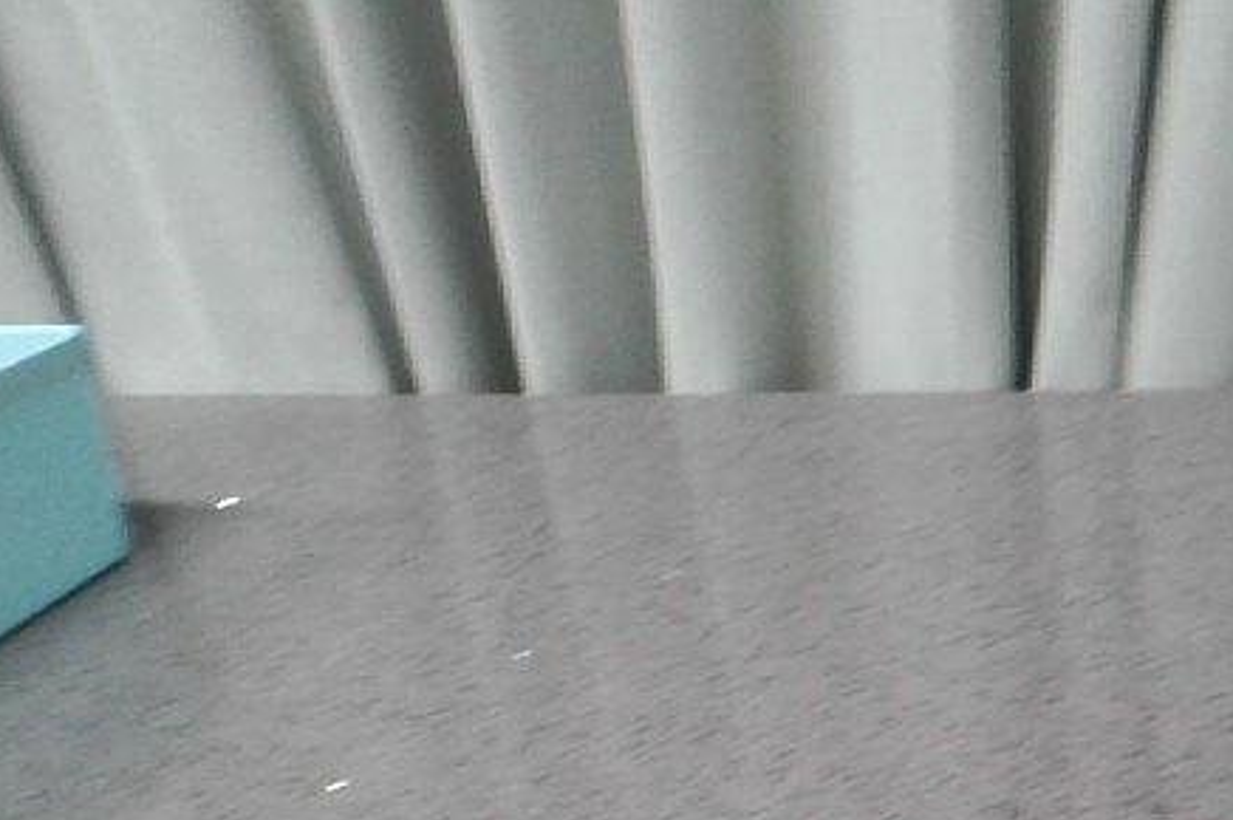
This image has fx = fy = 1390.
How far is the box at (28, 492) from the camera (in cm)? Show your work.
Physical span: about 12.2 cm
Endpoints: (28, 326), (28, 617)
Span in the image = 617 - 326 = 291 px
Depth = focal length * physical span / span in the image = 1390 * 12.2 / 291 = 58.3 cm
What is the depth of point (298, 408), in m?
0.785
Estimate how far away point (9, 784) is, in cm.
47.5
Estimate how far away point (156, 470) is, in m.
0.723
